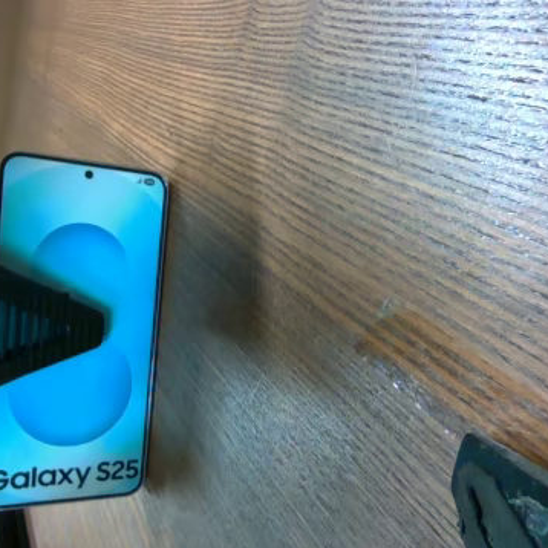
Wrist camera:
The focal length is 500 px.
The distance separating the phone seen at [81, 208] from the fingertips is 134mm.
